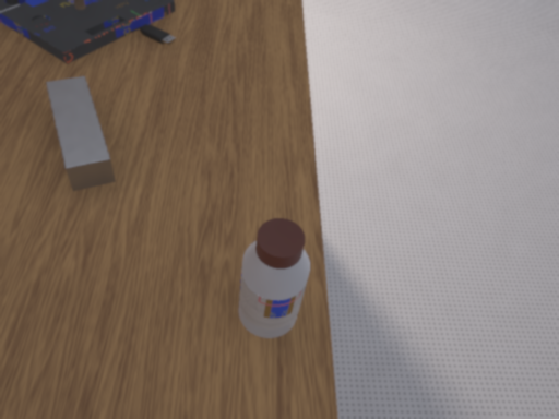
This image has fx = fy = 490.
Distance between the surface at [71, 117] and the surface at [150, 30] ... 19.6 cm
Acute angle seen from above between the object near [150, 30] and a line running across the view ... 33°
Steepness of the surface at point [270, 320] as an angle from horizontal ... 90°
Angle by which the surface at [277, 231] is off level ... 0°
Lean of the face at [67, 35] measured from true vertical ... 90°
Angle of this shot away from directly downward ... 40°
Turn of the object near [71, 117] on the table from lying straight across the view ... 66°
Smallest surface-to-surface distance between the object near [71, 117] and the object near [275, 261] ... 16.2 cm
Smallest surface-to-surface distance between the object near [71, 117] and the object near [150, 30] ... 12.5 cm
